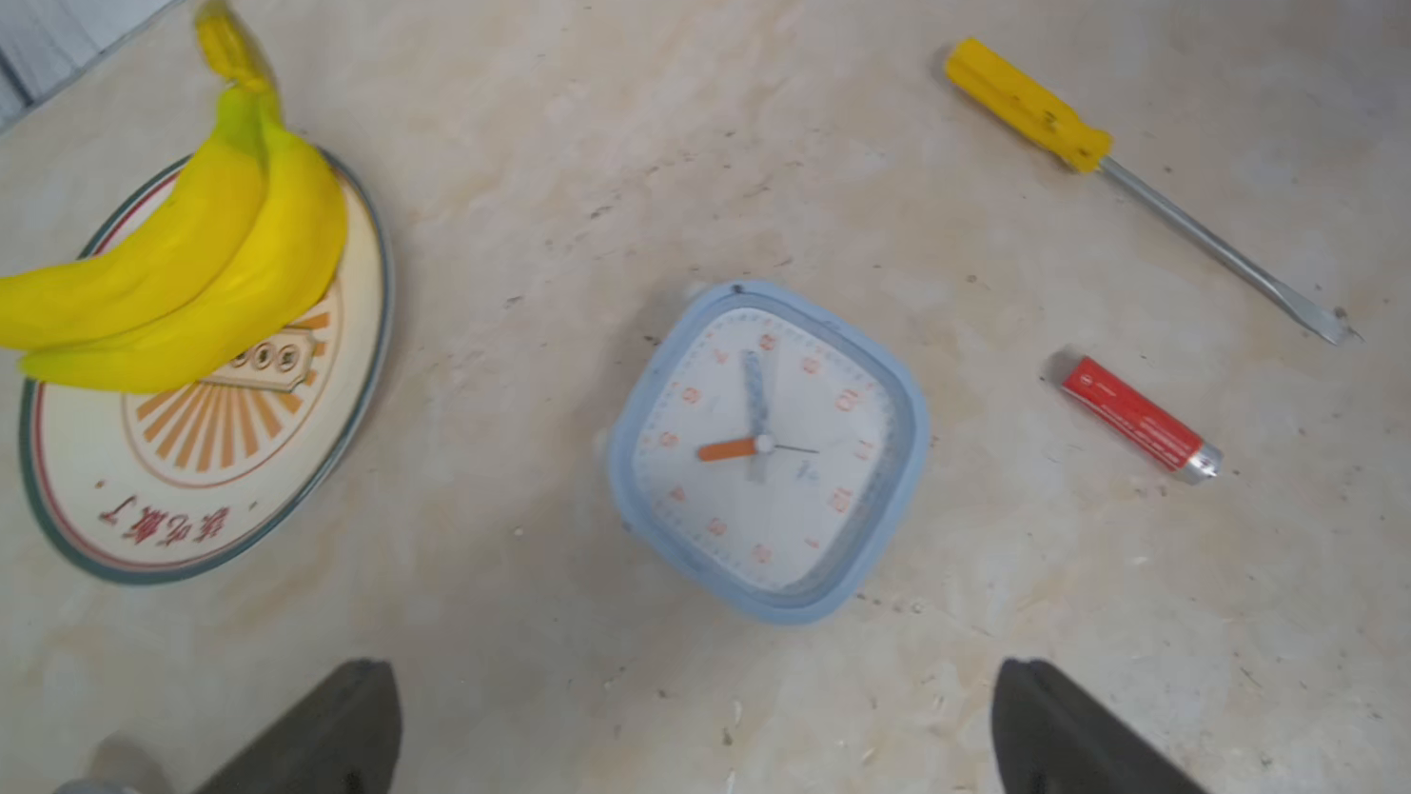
Q1. How wide does the hand have to open to take the alarm at (769, 455) in millimetres? Format: JSON
A1. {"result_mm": 92}

